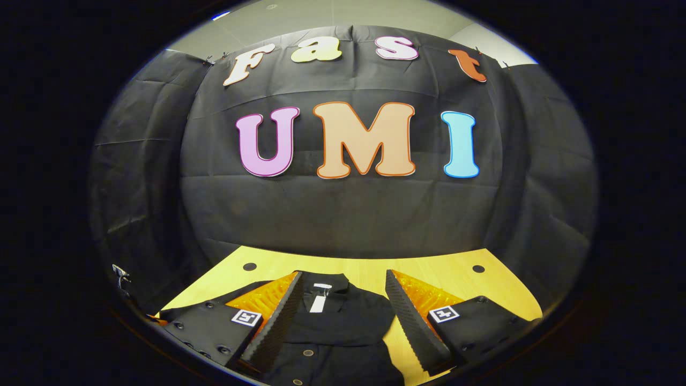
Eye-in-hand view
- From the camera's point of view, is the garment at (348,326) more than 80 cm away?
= No.
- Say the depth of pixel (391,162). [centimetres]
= 56.4
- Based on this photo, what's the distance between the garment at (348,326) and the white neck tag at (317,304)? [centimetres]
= 11.4
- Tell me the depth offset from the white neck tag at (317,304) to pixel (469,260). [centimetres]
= 13.3
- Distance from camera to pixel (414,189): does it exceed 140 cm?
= No.
